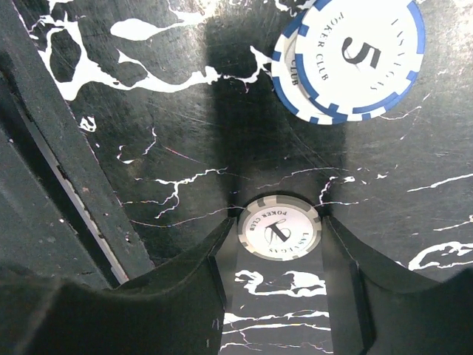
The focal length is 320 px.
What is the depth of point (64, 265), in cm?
17.4
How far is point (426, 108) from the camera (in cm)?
11.9
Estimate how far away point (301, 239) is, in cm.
15.1
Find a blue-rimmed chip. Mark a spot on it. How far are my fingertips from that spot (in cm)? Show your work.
Where the fingertips would meet: pixel (280, 221), depth ≈ 14.9 cm
Blue-rimmed chip: pixel (361, 36), depth ≈ 9.6 cm
Forward = object depth − fingertip depth = 9.6 − 14.9 = -5.3 cm
Right of the fingertips ≈ 2.5 cm
Down from the fingertips ≈ -6.2 cm
Straight-line distance = √(forward² + right² + down²) = √((-5.3)² + 2.5² + (-6.2)²) = 8.5 cm
